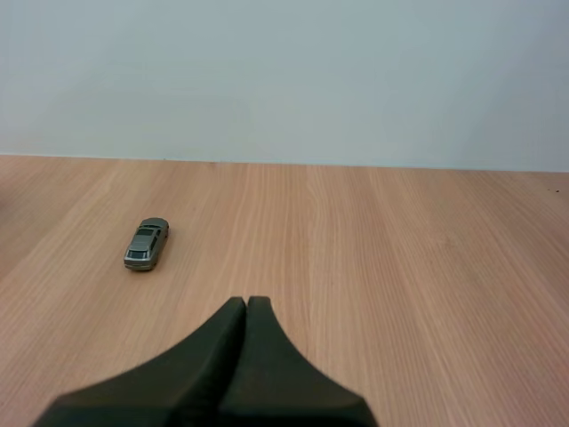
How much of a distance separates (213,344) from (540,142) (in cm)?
54.2

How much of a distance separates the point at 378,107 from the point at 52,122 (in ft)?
1.43

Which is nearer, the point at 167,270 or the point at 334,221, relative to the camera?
the point at 167,270

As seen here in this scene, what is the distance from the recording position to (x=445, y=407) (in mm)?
216

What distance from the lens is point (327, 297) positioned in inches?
11.34

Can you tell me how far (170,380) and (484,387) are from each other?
24.3 cm

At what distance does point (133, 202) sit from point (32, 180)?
6.12 inches

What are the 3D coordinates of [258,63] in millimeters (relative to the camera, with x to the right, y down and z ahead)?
(-34, -184, 411)

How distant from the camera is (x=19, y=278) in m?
0.30

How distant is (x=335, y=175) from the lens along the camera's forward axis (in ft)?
1.52

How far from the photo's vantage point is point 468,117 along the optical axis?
0.44m

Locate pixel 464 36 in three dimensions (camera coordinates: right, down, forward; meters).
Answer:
(0.202, -0.205, 0.388)

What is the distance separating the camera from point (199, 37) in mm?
396

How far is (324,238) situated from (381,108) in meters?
0.20

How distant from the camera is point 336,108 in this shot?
1.448 feet

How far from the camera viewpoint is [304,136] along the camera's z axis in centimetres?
46.5

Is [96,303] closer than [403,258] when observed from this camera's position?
Yes

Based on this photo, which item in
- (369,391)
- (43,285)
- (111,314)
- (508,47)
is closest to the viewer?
(369,391)

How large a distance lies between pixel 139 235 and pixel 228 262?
8.7 cm

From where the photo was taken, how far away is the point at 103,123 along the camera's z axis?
461 millimetres

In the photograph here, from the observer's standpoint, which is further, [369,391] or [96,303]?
[96,303]

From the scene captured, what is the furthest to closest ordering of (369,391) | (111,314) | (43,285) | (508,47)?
(508,47), (43,285), (111,314), (369,391)

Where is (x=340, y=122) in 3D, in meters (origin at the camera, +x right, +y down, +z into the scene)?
(0.071, -0.124, 0.452)
